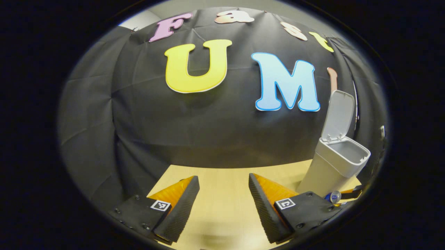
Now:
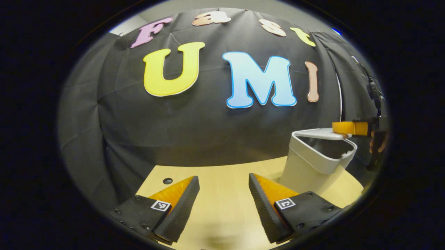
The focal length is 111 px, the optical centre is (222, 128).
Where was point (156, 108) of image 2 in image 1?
[179, 105]
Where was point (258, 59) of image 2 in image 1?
[285, 61]
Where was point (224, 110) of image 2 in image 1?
[252, 112]
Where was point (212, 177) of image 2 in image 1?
[232, 181]
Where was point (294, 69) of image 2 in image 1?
[318, 74]
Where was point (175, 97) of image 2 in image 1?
[200, 95]
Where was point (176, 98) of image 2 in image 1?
[200, 96]
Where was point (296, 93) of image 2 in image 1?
[319, 98]
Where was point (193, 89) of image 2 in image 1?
[219, 88]
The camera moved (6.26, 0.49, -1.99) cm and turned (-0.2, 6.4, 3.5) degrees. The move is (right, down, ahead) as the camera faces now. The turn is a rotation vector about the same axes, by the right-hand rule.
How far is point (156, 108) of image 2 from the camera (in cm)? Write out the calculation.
In image 1: (179, 105)
Lens distortion: too large to triangulate
Estimated depth ~ 47.4 cm
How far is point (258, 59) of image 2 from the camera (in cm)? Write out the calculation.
In image 1: (285, 61)
Lens distortion: too large to triangulate
Estimated depth ~ 43.7 cm
